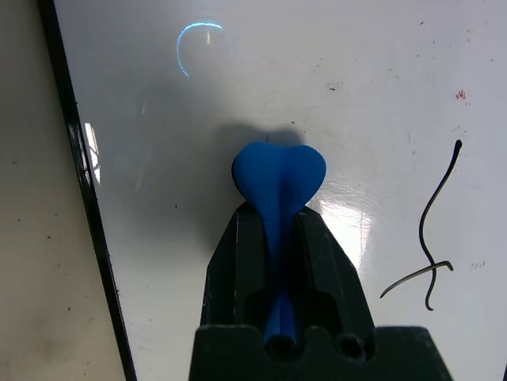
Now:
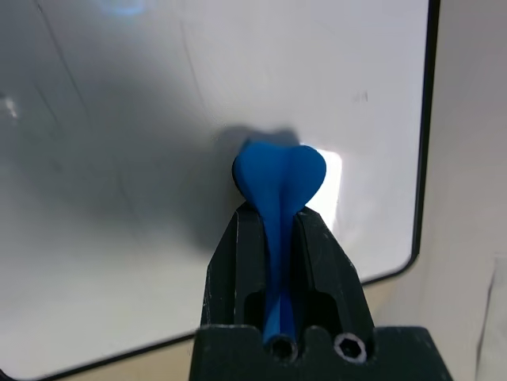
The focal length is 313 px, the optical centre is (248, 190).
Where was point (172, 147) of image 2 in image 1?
hidden
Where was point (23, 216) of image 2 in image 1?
hidden
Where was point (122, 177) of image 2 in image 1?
hidden
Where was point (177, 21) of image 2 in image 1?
[375, 200]
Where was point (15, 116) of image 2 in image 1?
hidden
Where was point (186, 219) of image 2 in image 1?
hidden
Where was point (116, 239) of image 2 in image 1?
hidden
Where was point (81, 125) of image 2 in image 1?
hidden
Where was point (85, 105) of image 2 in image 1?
hidden
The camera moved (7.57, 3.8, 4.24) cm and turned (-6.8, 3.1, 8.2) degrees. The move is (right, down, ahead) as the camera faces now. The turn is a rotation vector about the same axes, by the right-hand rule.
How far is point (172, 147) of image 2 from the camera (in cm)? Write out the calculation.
In image 1: hidden, so can't triangulate
Depth by eye ~ 12.4 cm
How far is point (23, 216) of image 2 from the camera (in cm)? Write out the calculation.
In image 1: hidden, so can't triangulate
Depth by eye ~ 12.0 cm
